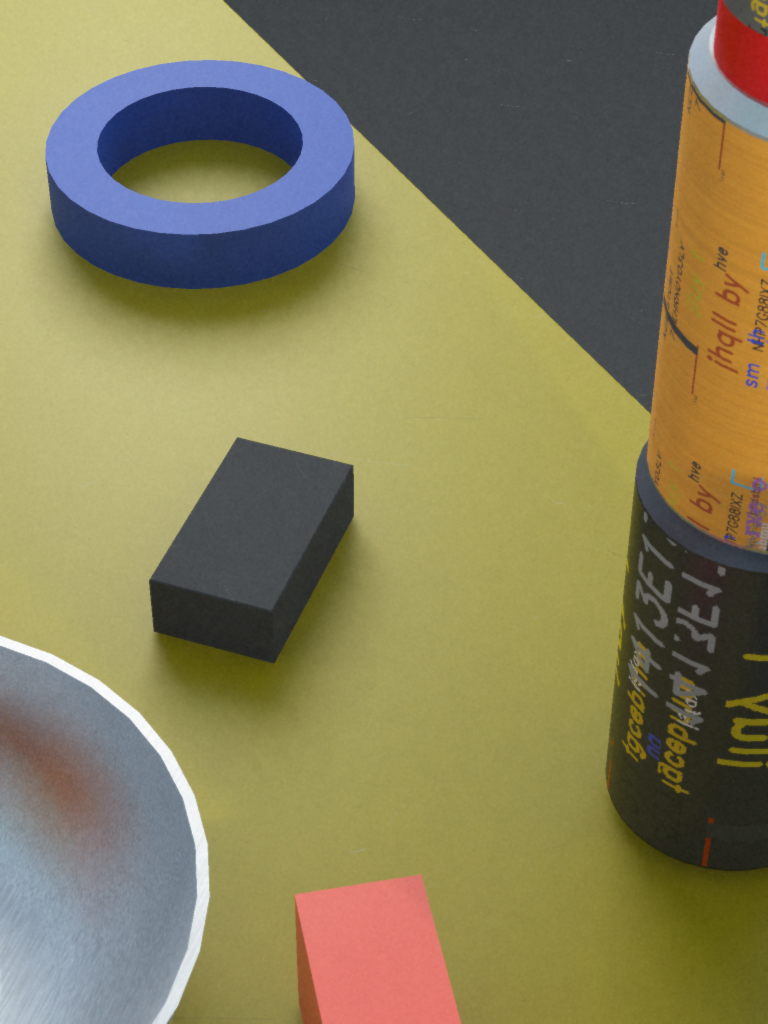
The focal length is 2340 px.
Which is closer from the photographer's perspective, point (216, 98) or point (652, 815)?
point (652, 815)

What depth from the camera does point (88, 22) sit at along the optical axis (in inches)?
38.25

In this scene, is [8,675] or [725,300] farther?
[8,675]

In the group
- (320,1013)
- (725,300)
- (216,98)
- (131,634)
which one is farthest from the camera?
(216,98)

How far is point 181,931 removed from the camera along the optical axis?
0.587 m

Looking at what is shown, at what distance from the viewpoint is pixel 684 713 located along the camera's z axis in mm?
606

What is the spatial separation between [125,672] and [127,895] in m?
0.101

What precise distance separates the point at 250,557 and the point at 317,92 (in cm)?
25.3

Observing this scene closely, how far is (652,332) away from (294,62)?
23.11 inches

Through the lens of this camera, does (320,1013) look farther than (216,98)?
No

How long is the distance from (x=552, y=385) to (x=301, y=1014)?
0.269 m

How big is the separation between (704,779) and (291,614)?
0.150 m

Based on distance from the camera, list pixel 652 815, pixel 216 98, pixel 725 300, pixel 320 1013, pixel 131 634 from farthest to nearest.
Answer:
pixel 216 98 > pixel 131 634 > pixel 652 815 > pixel 320 1013 > pixel 725 300

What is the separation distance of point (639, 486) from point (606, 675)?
12.7 centimetres

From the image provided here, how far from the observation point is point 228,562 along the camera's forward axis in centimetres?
70.3

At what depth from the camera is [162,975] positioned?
23.03 inches

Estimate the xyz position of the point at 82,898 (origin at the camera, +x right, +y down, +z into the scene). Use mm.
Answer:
(-80, 103, 625)

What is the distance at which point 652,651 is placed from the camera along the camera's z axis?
0.603 metres

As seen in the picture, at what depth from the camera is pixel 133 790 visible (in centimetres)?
62.5

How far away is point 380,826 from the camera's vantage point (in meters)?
0.658

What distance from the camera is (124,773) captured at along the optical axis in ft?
2.062

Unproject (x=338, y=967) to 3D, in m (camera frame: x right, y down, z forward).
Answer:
(-0.011, 0.111, 0.568)

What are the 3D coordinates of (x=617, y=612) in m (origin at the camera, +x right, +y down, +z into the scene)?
(0.072, 0.031, 0.720)
